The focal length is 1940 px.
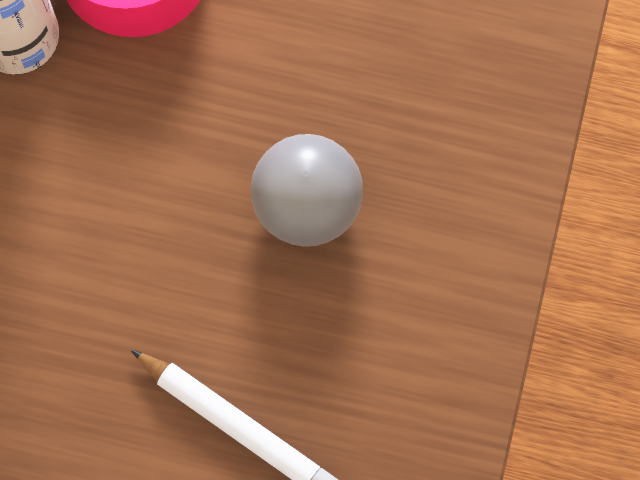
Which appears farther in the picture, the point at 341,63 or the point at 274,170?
the point at 341,63

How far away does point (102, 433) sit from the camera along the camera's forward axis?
1149 mm

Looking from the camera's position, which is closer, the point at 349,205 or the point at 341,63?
the point at 349,205

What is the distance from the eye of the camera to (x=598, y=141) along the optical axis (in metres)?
2.16

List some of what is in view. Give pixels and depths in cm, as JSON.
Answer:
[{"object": "ball", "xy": [306, 190], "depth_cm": 111.9}]

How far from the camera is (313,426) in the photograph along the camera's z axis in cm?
114.9

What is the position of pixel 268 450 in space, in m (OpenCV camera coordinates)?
(-0.030, 0.123, 1.131)

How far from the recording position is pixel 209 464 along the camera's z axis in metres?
1.14

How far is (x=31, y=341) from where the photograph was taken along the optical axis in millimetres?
1164

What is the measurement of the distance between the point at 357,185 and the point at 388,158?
0.06 meters

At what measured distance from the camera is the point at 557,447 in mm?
2070

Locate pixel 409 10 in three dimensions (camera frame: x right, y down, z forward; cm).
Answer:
(5.6, -14.4, 121.7)

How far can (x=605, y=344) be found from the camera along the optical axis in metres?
2.10

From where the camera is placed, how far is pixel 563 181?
118.8cm

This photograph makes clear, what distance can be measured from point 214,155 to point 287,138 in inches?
2.63

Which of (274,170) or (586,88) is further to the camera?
(586,88)

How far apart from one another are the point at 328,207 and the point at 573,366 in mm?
1017

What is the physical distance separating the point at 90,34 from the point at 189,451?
0.888 ft
